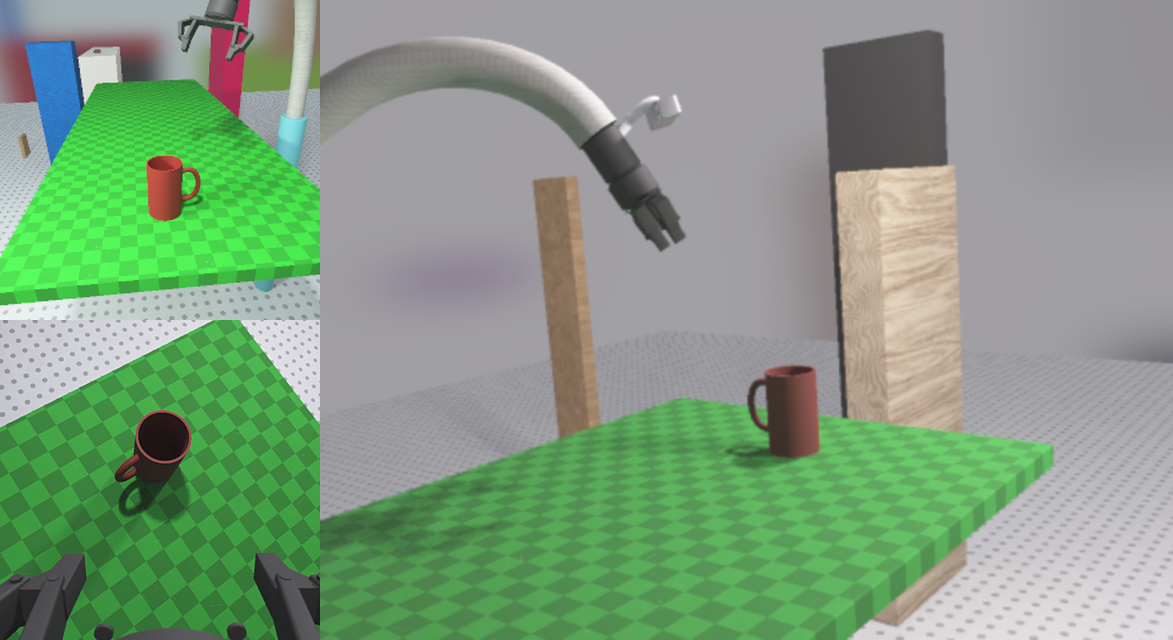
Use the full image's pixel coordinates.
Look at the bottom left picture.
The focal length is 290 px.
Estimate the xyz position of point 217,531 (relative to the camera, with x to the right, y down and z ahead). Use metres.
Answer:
(0.086, 0.076, 0.433)

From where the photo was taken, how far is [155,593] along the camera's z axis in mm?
404

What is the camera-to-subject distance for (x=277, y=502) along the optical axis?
17.89 inches

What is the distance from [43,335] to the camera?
138.9 centimetres

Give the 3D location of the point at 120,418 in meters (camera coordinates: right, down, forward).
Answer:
(-0.060, -0.094, 0.455)

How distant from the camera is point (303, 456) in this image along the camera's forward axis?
0.478m

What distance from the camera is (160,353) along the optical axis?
48.9 centimetres

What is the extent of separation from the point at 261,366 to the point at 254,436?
0.135 m

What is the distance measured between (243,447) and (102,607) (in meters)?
0.315

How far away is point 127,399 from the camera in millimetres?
463

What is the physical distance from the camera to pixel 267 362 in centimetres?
51.1

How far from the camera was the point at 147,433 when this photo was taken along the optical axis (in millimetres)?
407

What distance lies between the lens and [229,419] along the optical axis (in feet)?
1.565

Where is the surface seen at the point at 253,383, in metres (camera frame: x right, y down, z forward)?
(0.160, -0.165, 0.498)
